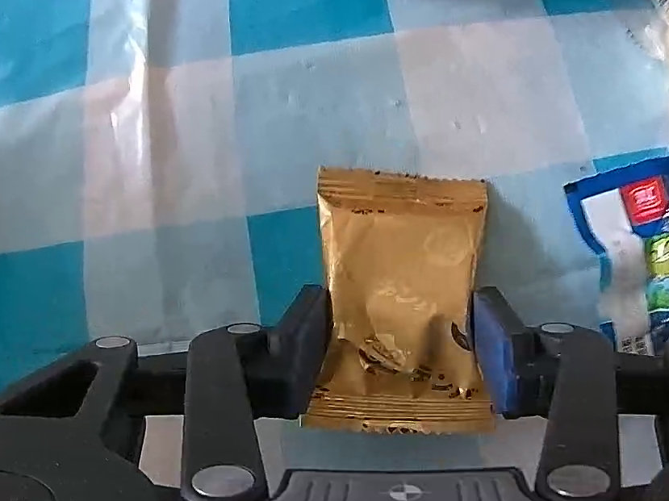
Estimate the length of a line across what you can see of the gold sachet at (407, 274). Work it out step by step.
Real size: about 6.8 cm
Edges: (398, 433), (413, 176)
Apparent size = sqrt((413 - 398)^2 + (433 - 176)^2) = 257 px
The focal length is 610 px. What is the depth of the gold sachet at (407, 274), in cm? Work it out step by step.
Depth = focal length * real size / apparent size = 610 * 6.8 / 257 = 16.1 cm
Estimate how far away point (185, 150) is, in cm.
18.8
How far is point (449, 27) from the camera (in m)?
0.209
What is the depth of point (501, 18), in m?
0.212
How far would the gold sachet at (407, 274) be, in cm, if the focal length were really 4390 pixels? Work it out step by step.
Depth = focal length * real size / apparent size = 4390 * 6.8 / 257 = 116.2 cm
